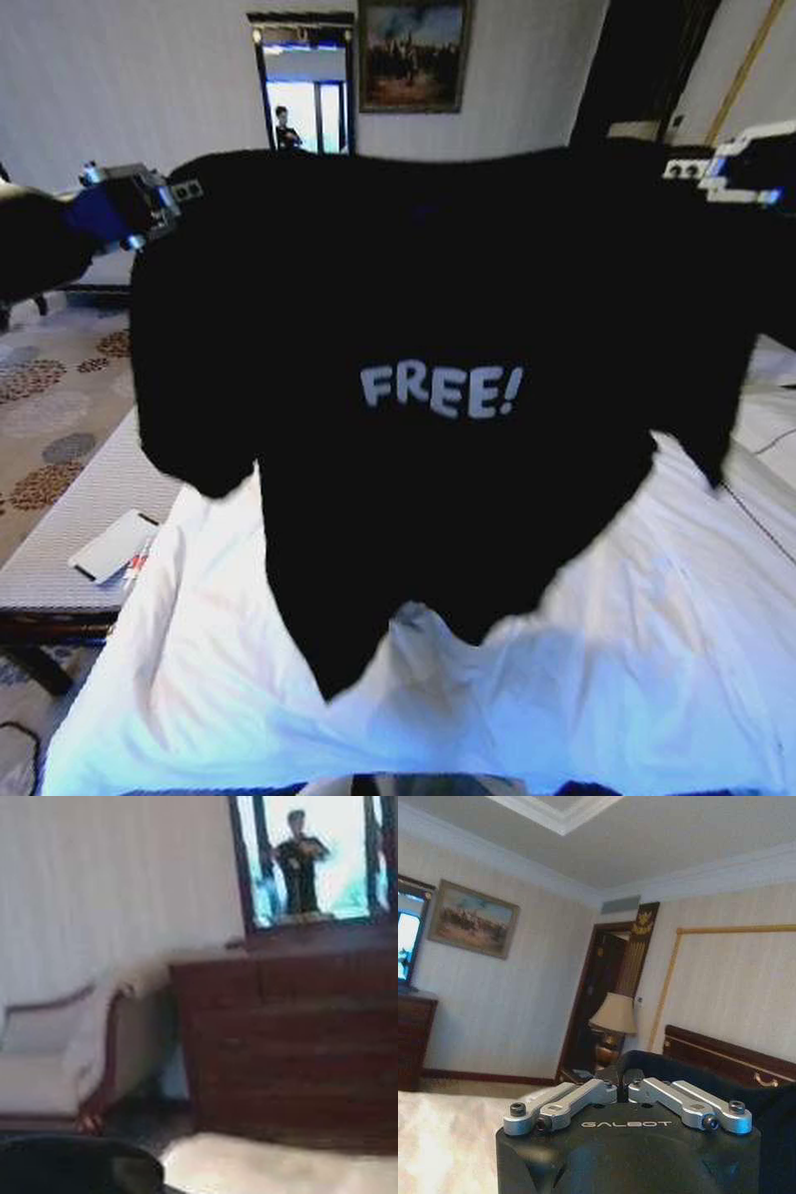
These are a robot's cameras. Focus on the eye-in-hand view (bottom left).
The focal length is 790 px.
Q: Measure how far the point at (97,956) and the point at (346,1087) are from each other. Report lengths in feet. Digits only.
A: 4.9
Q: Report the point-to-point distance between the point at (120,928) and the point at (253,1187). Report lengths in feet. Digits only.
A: 8.3
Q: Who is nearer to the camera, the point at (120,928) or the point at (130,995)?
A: point at (130,995)
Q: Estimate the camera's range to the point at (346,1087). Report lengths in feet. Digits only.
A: 10.9
